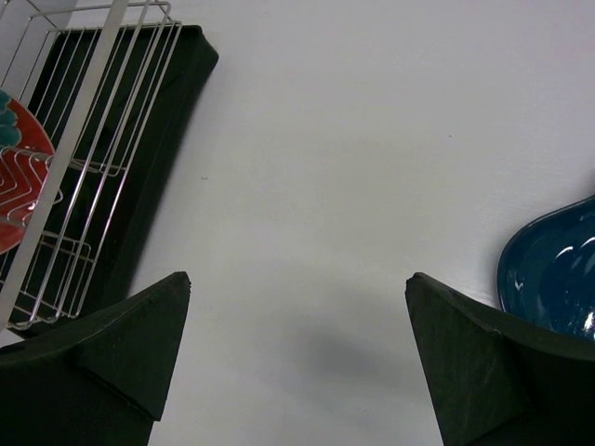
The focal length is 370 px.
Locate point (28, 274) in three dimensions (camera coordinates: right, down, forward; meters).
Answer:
(-0.328, 0.056, 0.430)

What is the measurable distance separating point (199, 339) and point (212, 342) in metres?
0.017

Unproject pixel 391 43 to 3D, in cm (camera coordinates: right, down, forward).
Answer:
(9.2, -19.4, 38.3)

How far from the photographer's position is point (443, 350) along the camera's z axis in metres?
0.112

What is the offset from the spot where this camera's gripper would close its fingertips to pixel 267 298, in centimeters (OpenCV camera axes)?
(-3.4, 4.9, 21.5)

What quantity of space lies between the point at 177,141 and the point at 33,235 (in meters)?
0.193

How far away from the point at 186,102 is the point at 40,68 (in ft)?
0.969

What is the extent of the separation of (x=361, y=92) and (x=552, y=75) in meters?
0.170

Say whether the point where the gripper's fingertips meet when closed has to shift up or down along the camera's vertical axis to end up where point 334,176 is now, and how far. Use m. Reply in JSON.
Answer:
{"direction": "up", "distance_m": 0.073}

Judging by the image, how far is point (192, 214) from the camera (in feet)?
1.401

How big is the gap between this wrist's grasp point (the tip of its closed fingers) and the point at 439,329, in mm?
58

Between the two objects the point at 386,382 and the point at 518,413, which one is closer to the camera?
the point at 518,413

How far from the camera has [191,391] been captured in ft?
1.212

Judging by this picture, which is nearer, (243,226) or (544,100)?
(544,100)

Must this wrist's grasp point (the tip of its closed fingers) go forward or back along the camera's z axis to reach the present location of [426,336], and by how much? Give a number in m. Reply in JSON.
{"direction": "back", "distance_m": 0.022}

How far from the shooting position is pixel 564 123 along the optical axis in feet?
0.983

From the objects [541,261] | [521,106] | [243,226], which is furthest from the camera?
[243,226]

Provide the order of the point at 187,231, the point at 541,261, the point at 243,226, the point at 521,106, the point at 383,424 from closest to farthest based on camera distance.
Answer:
the point at 541,261 < the point at 383,424 < the point at 521,106 < the point at 243,226 < the point at 187,231

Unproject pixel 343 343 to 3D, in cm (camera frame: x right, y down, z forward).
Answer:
(3.5, 10.3, 32.4)

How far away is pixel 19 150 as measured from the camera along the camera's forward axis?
1.281ft

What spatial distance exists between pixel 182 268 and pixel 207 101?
0.700 feet

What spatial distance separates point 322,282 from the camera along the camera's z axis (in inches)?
13.59

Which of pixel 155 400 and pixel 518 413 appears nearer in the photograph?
pixel 518 413

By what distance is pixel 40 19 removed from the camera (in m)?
0.543

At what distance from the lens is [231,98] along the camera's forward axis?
17.72 inches

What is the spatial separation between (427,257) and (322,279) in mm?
97

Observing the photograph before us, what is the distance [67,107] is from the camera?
493mm
